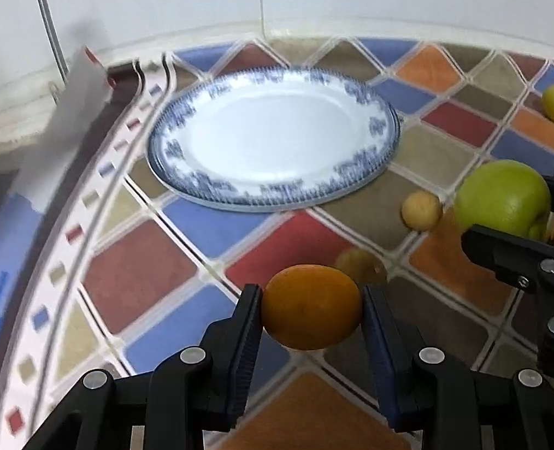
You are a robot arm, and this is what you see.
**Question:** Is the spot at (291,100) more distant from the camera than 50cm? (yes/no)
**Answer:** no

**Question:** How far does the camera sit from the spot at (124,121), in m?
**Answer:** Measured from the camera, the spot at (124,121) is 0.330m away.

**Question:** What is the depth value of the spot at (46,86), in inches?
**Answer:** From where the picture was taken, the spot at (46,86) is about 14.6in away.

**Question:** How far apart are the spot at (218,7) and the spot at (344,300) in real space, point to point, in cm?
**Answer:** The segment joining the spot at (218,7) and the spot at (344,300) has a length of 37.3cm.

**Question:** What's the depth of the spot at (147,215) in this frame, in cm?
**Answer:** The spot at (147,215) lies at roughly 23.3cm from the camera.

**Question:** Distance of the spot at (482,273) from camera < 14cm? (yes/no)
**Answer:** no

